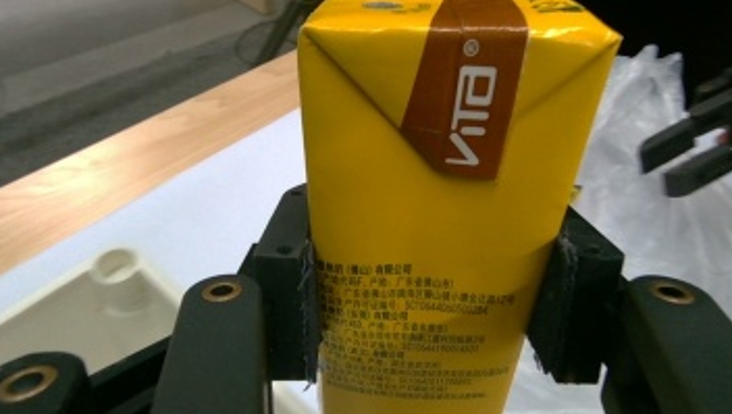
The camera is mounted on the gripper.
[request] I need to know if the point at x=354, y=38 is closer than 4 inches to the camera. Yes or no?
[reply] yes
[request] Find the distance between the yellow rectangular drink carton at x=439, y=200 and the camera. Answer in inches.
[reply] 2.9 inches
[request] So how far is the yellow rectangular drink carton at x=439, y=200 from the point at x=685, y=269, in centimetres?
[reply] 35.9 centimetres
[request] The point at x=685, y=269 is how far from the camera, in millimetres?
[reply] 342 millimetres
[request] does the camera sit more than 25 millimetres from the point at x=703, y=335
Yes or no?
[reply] yes
